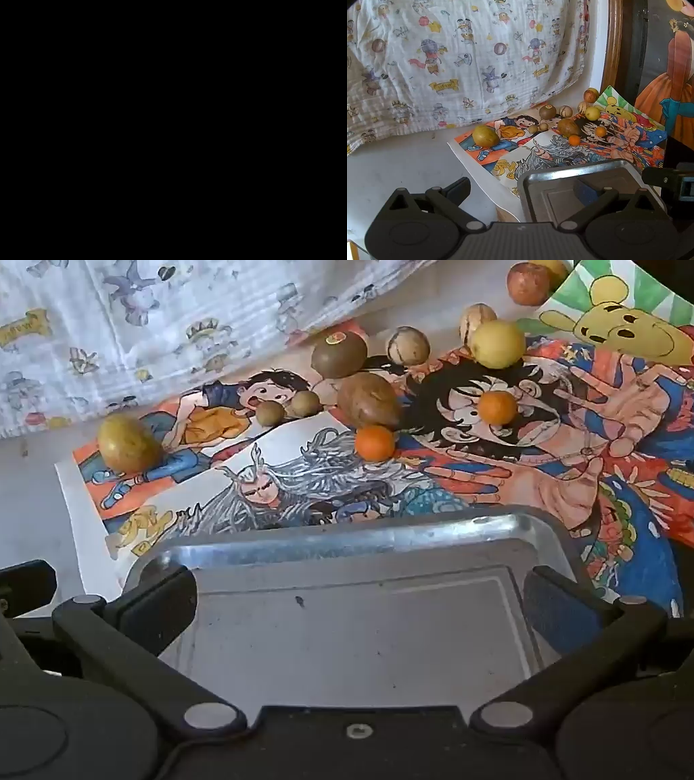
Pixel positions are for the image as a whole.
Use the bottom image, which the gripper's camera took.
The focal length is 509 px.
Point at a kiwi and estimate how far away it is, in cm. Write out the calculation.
Position in the image: (339, 353)
Edges: (311, 355), (367, 355)
Apparent size = 367 - 311 = 56 px
True size ≈ 6.2 cm
Depth = focal length * true size / apparent size = 509 * 6.2 / 56 = 56.4 cm
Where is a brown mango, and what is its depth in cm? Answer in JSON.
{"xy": [368, 400], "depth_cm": 44.7}
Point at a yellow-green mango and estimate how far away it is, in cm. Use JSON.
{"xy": [128, 443], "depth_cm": 44.5}
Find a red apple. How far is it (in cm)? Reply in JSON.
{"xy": [528, 281], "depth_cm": 65.6}
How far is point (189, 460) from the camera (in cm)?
47.9
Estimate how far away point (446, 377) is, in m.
0.543
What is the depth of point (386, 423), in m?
0.449
